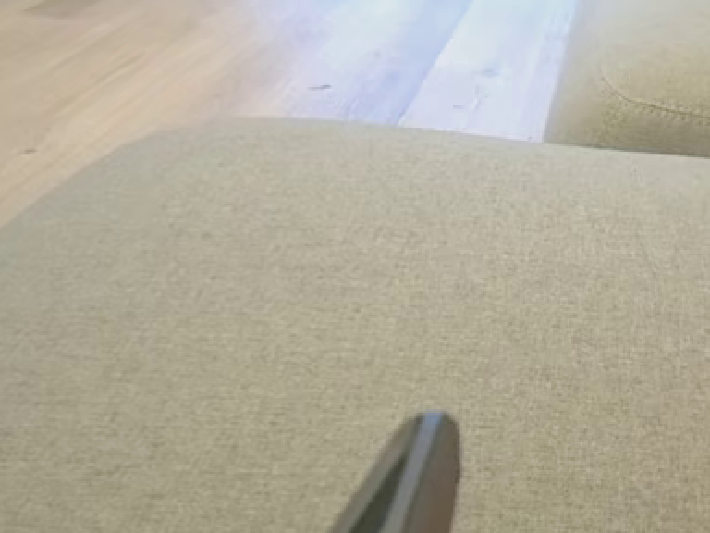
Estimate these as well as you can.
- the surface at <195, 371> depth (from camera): 32 centimeters
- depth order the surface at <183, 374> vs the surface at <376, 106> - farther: the surface at <376, 106>
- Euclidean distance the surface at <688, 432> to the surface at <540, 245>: 13 centimeters
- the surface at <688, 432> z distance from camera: 27 centimeters
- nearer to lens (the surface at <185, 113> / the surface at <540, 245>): the surface at <540, 245>
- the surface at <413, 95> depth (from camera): 158 centimeters
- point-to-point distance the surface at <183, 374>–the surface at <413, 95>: 130 centimeters
